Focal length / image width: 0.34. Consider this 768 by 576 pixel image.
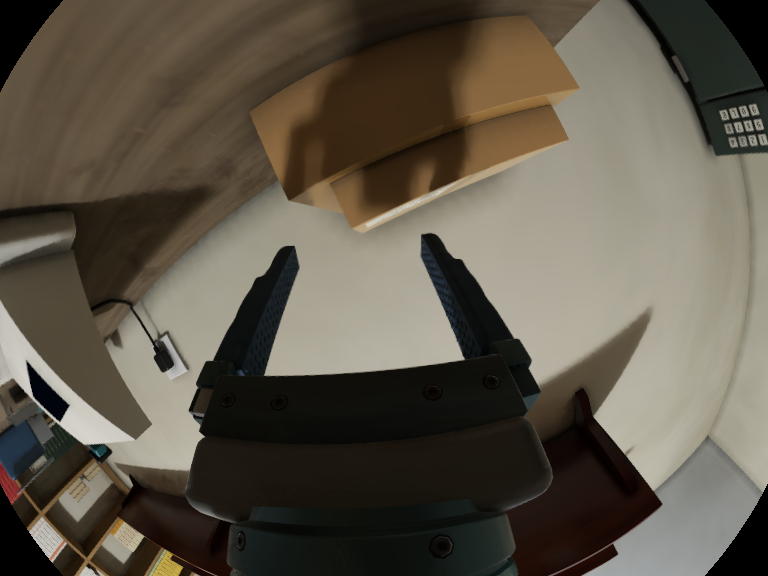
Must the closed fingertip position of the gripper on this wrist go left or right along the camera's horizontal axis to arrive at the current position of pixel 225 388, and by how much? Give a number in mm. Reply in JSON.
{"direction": "left", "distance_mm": 26}

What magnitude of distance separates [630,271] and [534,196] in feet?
0.81

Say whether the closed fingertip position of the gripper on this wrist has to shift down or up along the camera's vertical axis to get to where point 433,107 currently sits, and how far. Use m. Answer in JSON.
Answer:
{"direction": "up", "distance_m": 0.089}

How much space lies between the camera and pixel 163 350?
0.37 metres

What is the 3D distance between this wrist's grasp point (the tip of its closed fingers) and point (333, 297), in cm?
18.9

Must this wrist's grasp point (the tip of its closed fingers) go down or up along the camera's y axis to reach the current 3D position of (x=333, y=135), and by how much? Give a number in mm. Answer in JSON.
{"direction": "up", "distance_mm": 71}

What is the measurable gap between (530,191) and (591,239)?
0.13 m

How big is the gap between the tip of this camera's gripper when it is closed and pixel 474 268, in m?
0.21

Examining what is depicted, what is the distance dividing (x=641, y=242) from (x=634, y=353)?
0.743 ft

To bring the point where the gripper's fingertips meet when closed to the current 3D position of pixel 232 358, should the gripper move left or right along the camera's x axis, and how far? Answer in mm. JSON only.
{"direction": "left", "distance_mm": 37}

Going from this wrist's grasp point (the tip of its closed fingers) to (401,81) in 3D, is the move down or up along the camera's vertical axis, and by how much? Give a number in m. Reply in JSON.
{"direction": "up", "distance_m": 0.109}

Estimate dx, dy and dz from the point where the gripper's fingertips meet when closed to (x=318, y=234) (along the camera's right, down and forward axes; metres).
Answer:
(-0.069, -0.045, 0.160)

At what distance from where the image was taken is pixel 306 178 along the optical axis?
0.15 m

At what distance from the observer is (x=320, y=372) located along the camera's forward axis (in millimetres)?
372

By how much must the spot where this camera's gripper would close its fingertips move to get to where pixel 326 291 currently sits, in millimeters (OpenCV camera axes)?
(-61, 29, 176)

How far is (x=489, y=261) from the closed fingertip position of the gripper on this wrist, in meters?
0.22

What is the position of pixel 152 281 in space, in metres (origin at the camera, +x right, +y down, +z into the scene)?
(-0.401, -0.011, 0.324)

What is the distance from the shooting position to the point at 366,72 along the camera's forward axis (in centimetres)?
12.9

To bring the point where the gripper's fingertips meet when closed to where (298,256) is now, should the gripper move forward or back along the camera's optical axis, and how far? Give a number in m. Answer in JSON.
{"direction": "forward", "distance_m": 0.167}

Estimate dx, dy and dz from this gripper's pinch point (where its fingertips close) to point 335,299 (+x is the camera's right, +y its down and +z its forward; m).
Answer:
(-0.049, 0.040, 0.178)
